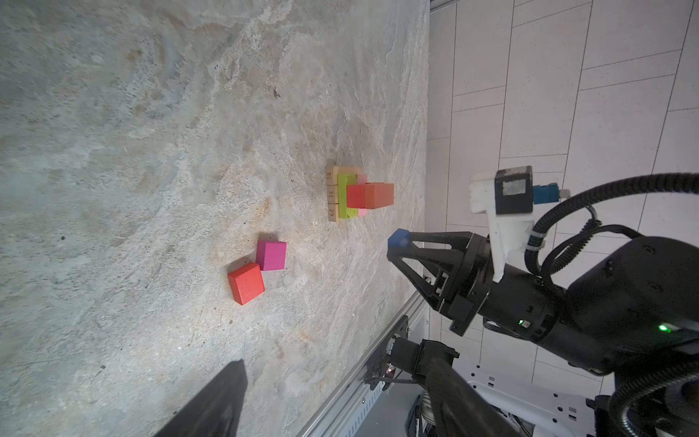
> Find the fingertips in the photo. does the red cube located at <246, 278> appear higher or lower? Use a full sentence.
The red cube located at <246, 278> is higher in the photo.
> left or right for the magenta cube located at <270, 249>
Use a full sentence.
With respect to the fingers, the magenta cube located at <270, 249> is located on the left.
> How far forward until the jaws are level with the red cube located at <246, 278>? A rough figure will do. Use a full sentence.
In the pointing direction, the distance still to close between the jaws and the red cube located at <246, 278> is 14 cm.
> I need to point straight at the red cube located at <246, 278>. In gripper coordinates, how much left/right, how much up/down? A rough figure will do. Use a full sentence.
The sideways and vertical offset from the gripper's axis to the red cube located at <246, 278> is 9 cm to the left and 6 cm down.
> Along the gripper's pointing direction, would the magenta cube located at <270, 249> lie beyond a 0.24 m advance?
No.
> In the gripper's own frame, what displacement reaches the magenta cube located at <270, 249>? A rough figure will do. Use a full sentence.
The TCP reaches the magenta cube located at <270, 249> after a tool-frame translation of 7 cm to the left, 5 cm down and 17 cm forward.
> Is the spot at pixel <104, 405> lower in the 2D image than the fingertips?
Yes.
